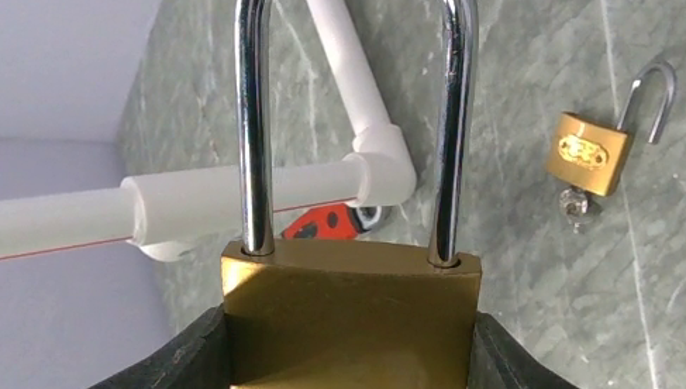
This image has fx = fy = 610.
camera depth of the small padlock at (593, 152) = 29 cm
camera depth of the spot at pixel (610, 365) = 30 cm
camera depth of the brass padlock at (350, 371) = 14 cm
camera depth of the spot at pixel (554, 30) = 31 cm
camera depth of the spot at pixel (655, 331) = 28 cm
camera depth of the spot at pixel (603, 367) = 30 cm
